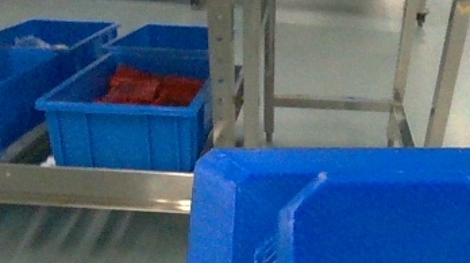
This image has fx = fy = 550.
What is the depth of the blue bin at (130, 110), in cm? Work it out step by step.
Real span: about 38.1 cm
Endpoints: (38, 107), (211, 114)
Span in the image = sqrt((211 - 38)^2 + (114 - 107)^2) = 173 px
Distance from the camera = focal length * real span / span in the image = 550 * 38.1 / 173 = 121.1 cm
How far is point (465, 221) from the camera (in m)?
0.067
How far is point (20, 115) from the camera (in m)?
1.382
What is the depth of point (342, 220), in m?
0.066
